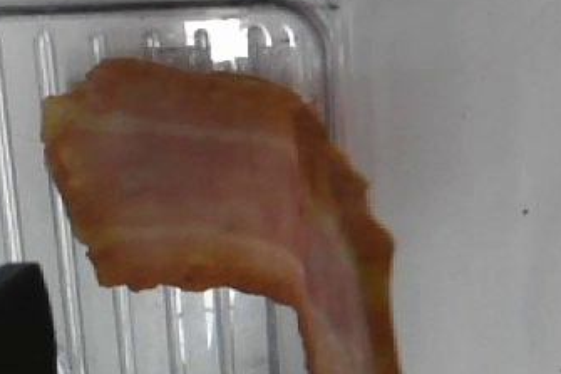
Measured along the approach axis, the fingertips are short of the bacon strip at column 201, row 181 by 5.5 cm.
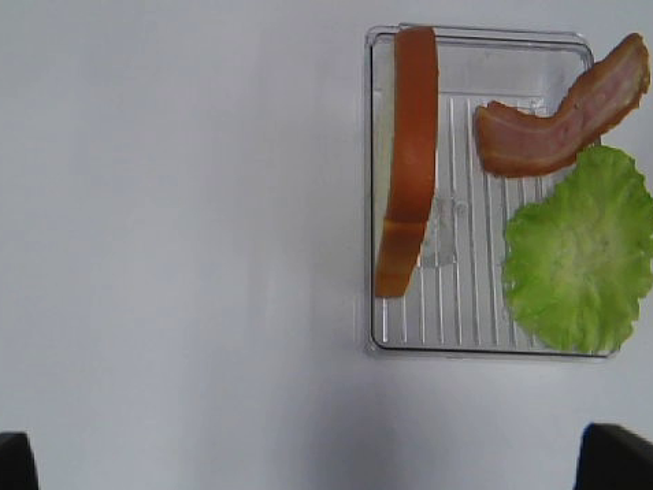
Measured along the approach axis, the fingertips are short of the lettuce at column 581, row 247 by 27.4 cm.
